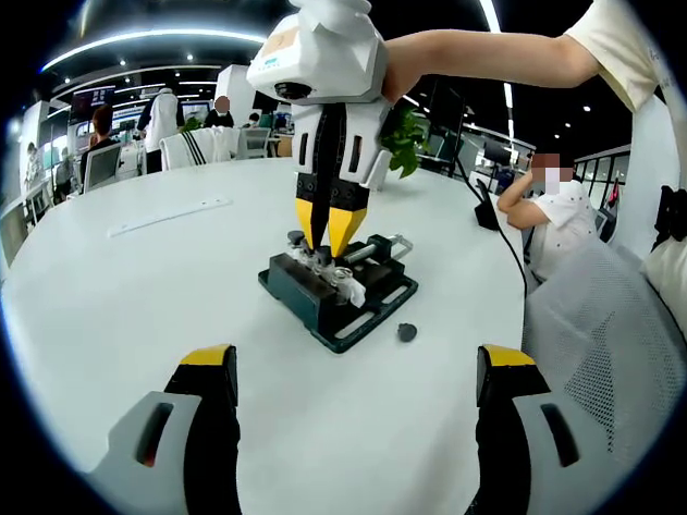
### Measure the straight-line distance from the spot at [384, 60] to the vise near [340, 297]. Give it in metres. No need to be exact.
about 0.19 m

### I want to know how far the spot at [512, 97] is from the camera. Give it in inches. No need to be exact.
about 122 in

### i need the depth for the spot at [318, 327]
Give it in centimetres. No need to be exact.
about 19 cm

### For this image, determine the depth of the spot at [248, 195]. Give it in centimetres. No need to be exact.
about 53 cm

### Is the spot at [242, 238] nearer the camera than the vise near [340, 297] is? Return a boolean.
false

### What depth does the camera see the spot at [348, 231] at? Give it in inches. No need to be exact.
about 7 in

